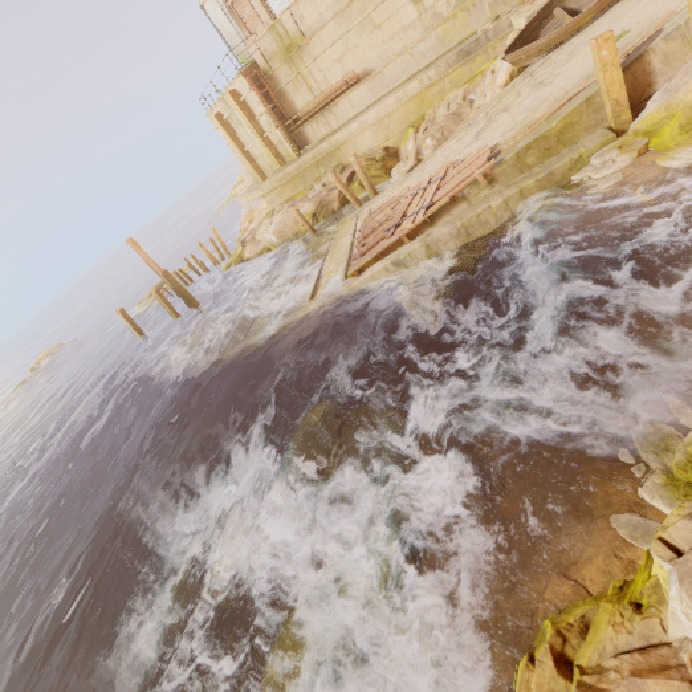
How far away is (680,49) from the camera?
9187mm

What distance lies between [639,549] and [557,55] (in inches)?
575

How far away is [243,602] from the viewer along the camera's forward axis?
25.0 feet

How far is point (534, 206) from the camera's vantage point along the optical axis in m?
10.9

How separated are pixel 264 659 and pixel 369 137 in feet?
67.4

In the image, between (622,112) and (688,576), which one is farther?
(622,112)

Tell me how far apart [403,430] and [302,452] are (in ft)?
9.67

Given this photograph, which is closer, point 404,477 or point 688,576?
point 688,576

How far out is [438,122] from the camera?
18181 millimetres

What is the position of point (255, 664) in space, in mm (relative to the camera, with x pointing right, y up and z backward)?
(-1417, -4880, -6649)

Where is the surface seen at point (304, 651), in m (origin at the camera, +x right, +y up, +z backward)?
(-0.61, -4.28, -6.11)

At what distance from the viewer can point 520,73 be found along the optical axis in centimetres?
1504

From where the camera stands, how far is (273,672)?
6356mm

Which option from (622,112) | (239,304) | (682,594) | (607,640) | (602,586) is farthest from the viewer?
(239,304)

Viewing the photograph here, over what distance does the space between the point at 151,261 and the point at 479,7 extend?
20.3m

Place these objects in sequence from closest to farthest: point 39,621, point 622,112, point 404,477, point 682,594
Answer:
1. point 682,594
2. point 404,477
3. point 622,112
4. point 39,621

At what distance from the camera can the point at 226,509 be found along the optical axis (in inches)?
395

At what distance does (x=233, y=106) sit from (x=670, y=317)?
985 inches

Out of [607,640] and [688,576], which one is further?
[607,640]

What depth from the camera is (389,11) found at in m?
18.5

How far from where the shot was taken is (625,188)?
9.13 meters

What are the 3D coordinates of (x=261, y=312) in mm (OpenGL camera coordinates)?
(-3524, 1423, -17327)

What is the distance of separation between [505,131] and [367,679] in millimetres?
13241
